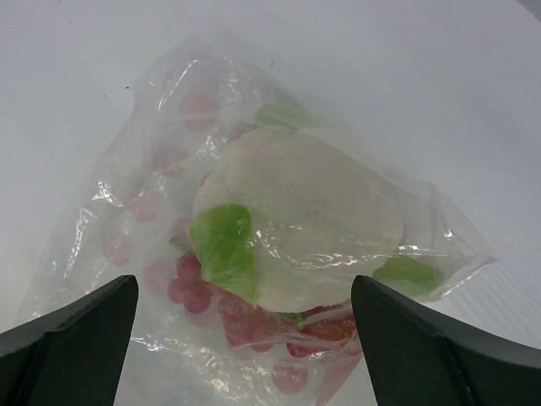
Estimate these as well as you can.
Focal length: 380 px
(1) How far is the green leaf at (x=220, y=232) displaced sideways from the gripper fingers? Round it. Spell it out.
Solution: one centimetre left
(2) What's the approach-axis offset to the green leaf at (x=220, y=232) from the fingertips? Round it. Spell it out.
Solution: four centimetres
